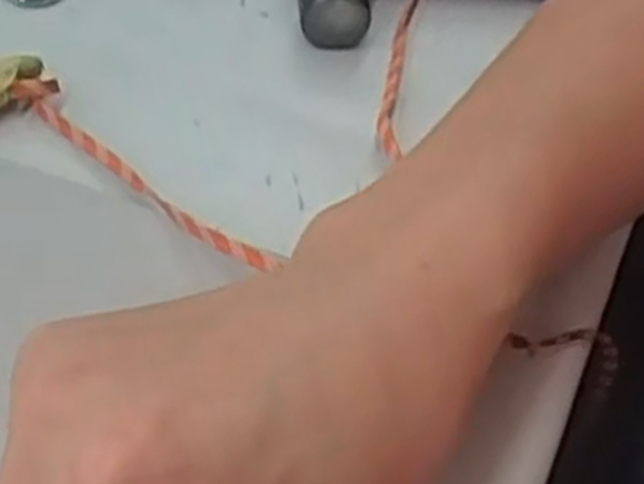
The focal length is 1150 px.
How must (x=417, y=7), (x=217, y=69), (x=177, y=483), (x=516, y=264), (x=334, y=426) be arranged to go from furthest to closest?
(x=417, y=7), (x=217, y=69), (x=516, y=264), (x=334, y=426), (x=177, y=483)

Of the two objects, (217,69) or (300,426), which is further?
(217,69)

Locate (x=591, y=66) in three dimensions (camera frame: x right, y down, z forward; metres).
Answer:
(0.067, -0.043, 0.304)

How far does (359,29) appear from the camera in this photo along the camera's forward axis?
1.330ft

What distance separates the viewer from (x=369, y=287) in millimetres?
238

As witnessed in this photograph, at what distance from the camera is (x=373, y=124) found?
0.387 meters

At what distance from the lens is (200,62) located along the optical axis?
1.291 ft

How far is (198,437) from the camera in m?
0.194

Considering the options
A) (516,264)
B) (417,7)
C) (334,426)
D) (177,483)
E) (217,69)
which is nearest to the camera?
(177,483)

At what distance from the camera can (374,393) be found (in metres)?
0.216

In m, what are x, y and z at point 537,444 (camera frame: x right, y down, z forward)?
(0.058, 0.055, 0.313)

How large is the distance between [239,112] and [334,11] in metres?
0.050

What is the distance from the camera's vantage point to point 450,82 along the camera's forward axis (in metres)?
0.411

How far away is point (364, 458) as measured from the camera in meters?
0.208

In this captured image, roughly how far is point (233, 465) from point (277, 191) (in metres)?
0.173

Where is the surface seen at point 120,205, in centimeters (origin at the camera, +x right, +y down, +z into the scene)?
(-5.9, -1.1, 33.7)

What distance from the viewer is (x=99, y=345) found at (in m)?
0.215

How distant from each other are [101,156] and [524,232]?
146mm

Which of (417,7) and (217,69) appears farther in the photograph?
(417,7)

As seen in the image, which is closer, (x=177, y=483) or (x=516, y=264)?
(x=177, y=483)

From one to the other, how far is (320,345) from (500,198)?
0.063 meters

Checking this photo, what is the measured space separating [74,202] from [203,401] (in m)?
0.153

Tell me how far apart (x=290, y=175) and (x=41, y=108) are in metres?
0.081
